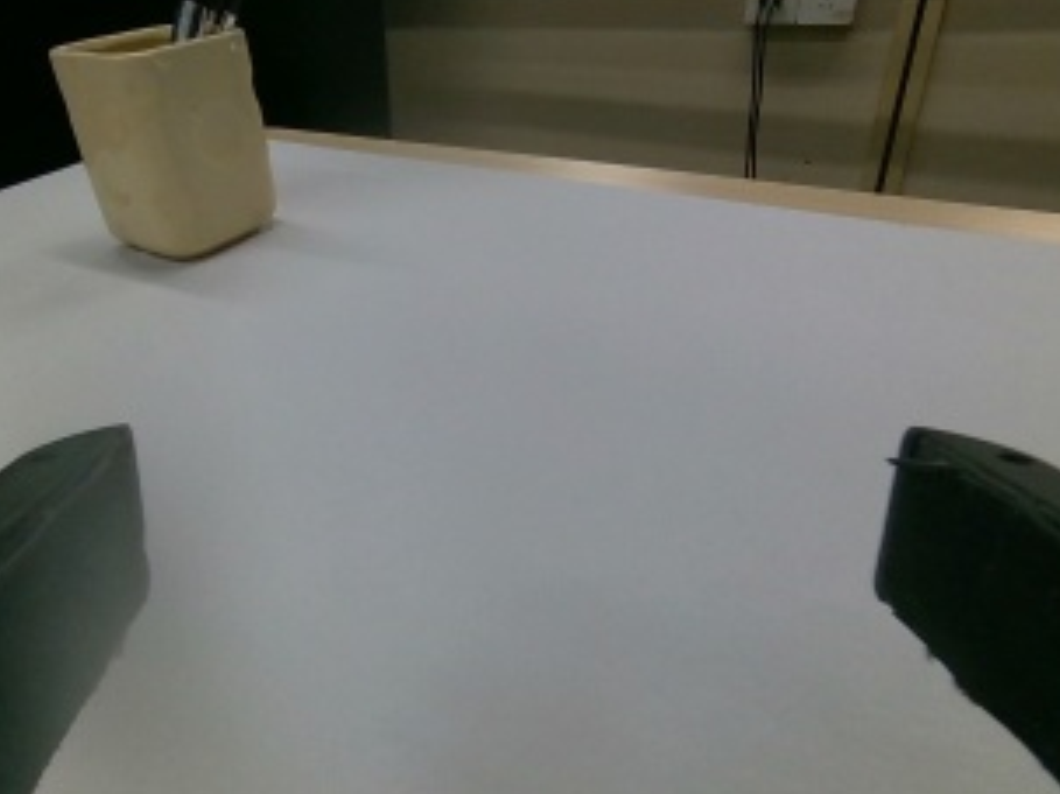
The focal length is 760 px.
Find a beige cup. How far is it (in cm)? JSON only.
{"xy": [159, 96], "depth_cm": 36.9}
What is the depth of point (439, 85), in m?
1.677
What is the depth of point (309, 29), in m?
1.172
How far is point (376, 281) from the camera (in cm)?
37.3
